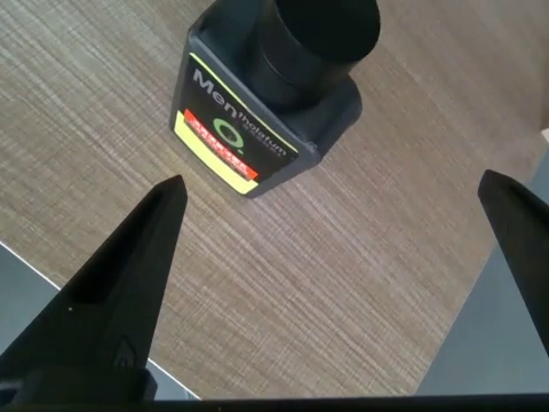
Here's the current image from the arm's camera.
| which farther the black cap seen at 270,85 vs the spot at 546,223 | black cap seen at 270,85 |
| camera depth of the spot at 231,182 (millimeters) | 209 |
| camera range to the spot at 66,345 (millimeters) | 69 |
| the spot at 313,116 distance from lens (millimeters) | 132 |
